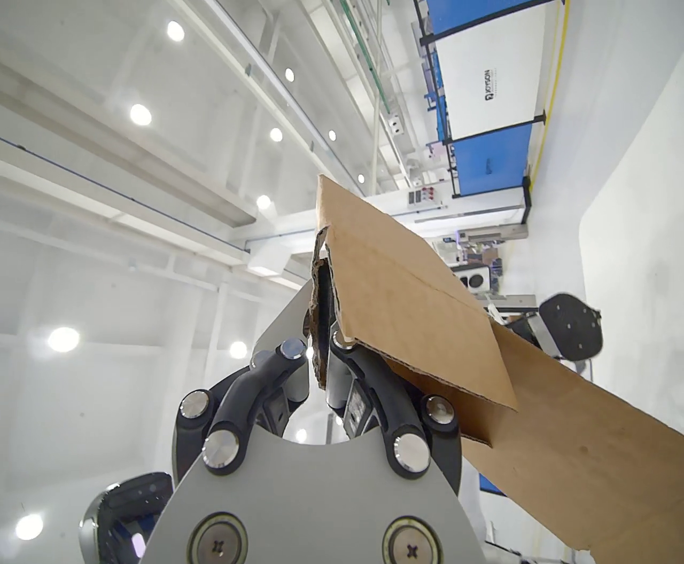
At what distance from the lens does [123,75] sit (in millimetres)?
2517

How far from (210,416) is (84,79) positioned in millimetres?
3747

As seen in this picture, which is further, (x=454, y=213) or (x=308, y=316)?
(x=454, y=213)

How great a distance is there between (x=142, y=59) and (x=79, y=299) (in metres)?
2.700

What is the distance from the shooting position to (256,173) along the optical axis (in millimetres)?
3826

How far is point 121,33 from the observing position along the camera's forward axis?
2.465 m

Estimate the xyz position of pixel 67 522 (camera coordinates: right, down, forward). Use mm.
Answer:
(-2415, 2321, 2106)

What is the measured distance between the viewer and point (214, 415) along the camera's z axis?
0.074 metres

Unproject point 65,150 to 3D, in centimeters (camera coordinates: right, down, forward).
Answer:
(-247.1, -121.4, 228.8)

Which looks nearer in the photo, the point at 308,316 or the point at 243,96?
the point at 308,316

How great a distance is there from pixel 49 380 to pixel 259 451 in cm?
341.9

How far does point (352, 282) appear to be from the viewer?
0.285 feet

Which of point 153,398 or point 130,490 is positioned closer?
point 130,490

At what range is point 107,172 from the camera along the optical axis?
8.391 ft

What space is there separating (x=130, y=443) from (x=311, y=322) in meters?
3.684

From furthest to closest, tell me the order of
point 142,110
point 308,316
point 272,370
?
1. point 142,110
2. point 308,316
3. point 272,370

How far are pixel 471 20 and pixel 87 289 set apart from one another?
4.425 meters

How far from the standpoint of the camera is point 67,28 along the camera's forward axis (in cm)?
210.8

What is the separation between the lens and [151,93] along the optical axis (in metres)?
2.745

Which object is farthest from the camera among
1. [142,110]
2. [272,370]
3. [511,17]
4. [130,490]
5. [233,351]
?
[233,351]

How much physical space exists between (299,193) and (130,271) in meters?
2.694

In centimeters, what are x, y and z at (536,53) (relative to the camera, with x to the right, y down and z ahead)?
(196.7, -207.1, 204.1)

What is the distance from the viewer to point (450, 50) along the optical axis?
7.289ft
